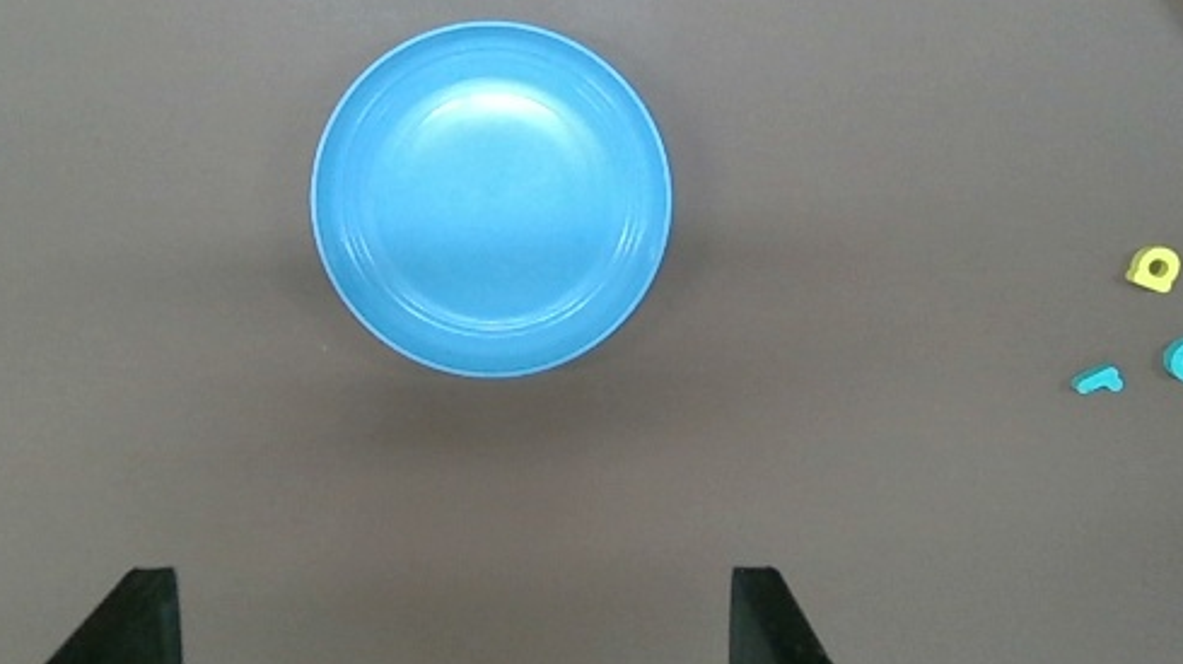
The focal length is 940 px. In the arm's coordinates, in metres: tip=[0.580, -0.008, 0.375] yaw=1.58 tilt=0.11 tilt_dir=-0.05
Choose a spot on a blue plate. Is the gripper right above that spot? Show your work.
Blue plate: pixel (491, 182)
Where the gripper would land: (502, 214)
Offset right in the image ≈ -0.006 m
Offset up in the image ≈ 0.018 m
Image right, in the arm's axes = (cos(yaw), sin(yaw)) = (cos(1.58), sin(1.58)) = (-0.009, 1.000)
Image up, in the arm's axes = (-sin(yaw), cos(yaw)) = (-1.000, -0.009)
Move = offset right × image right + offset up × image up = -0.006 × (-0.009, 1.000) + 0.018 × (-1.000, -0.009) = (-0.018, -0.006) m
Target = tip + move = (0.580, -0.008) + (-0.018, -0.006) = (0.562, -0.014) m
Length of the move = √((-0.018)² + (-0.006)²) = 0.019 m
Lined up (within 0.02 m)? 0.019 < 0.02, so yes
